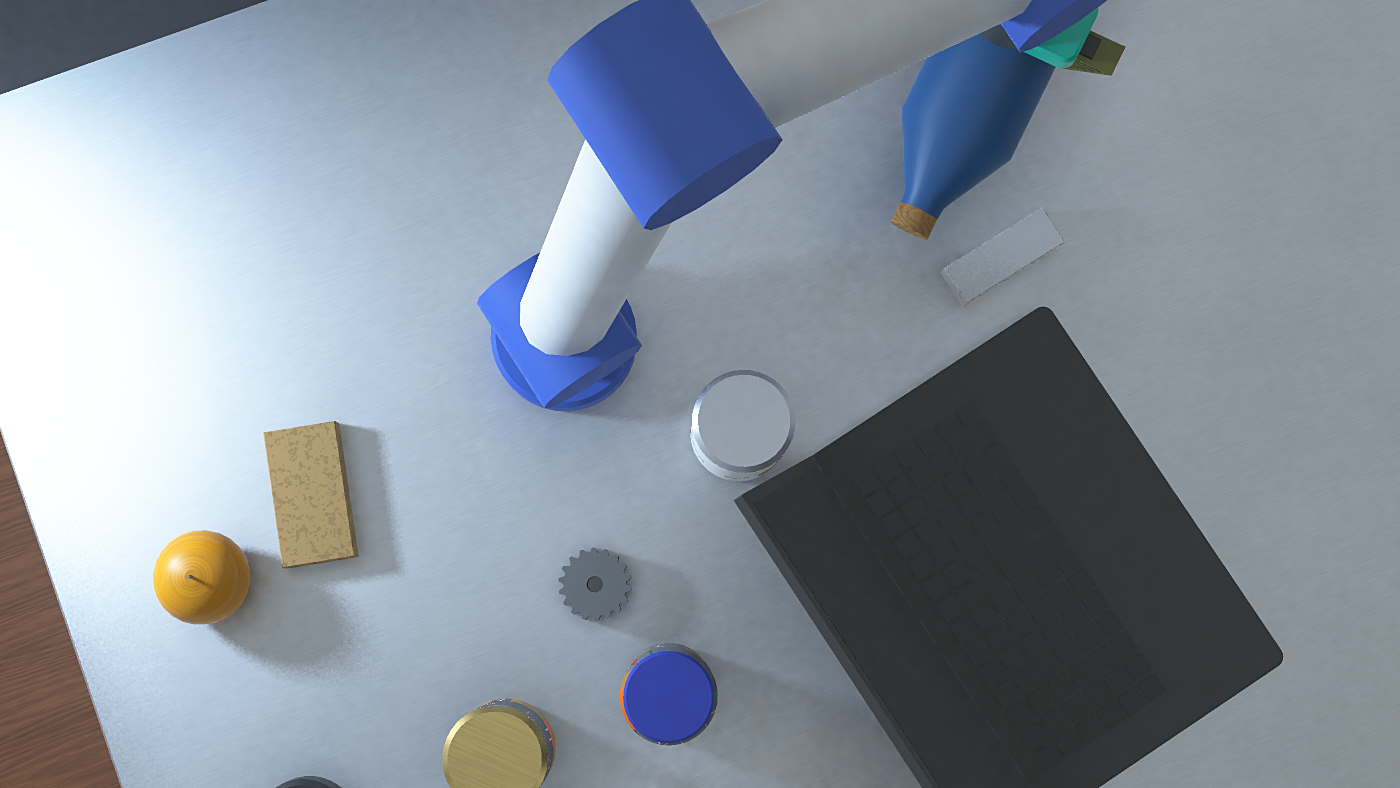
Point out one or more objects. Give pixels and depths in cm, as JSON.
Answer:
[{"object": "bottle", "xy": [963, 124], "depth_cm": 142.8}, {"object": "laptop", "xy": [1011, 574], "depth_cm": 152.6}]

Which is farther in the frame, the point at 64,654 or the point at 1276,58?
the point at 64,654

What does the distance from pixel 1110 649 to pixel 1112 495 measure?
116mm

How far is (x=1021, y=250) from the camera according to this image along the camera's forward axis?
1.54m

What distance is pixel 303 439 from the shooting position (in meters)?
1.52

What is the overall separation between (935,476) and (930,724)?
218 mm

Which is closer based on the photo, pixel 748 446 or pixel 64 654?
pixel 748 446

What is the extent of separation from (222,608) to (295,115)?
386 millimetres

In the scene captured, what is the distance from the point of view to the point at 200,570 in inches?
57.70

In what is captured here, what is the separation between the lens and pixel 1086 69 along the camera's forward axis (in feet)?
4.59

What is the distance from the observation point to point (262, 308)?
1.55 m

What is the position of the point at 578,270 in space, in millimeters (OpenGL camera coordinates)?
(-74, 75, -1222)

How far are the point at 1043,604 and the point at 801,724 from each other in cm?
20.4

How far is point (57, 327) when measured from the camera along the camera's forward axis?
1546 mm

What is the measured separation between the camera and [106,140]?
1.56m

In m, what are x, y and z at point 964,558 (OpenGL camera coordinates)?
(0.200, -0.125, -1.527)

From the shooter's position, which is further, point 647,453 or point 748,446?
point 647,453

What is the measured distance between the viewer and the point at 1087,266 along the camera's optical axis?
1564 mm
